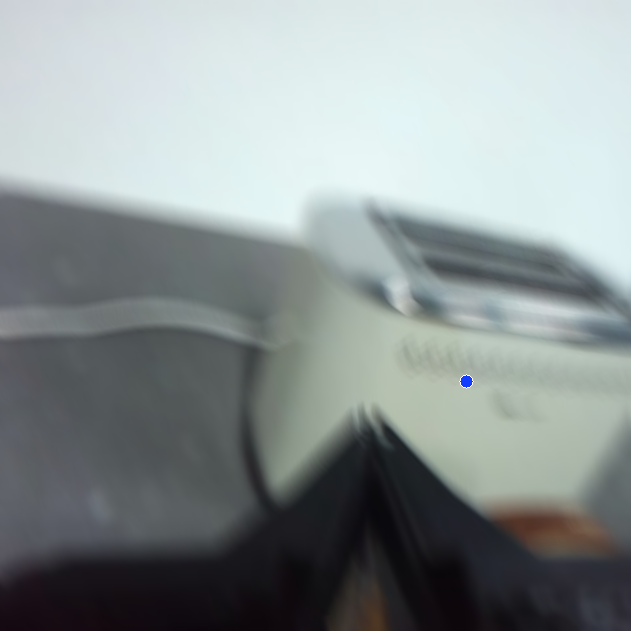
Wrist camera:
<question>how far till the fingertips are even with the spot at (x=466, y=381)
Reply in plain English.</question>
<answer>To be level with the spot at (x=466, y=381), the gripper must still advance 0.179 meters.</answer>
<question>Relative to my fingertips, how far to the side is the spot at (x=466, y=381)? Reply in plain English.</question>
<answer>The sideways correction needed to align the end effector with the spot at (x=466, y=381) is 0.053 meters right.</answer>
